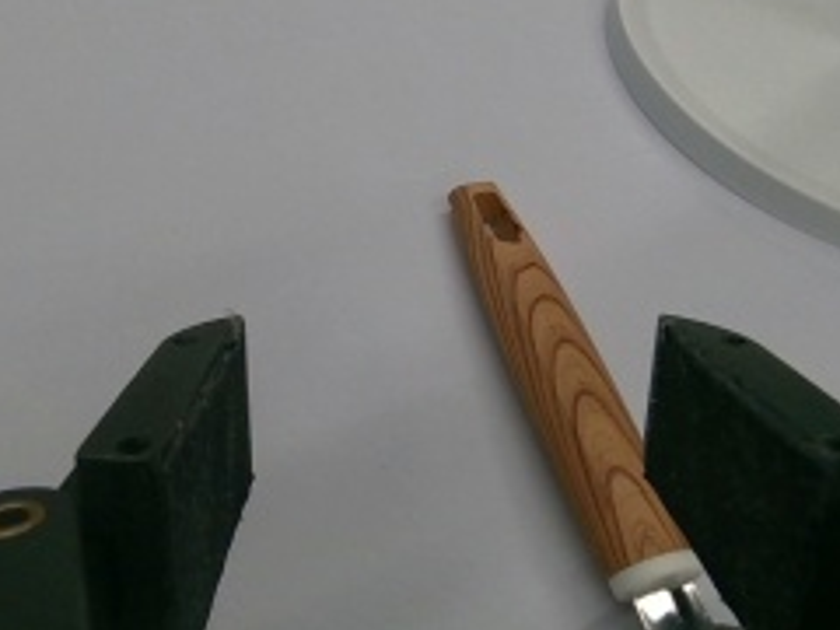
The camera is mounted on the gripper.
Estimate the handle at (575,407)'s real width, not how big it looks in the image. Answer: 0.8 in
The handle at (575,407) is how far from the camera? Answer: 6.8 in
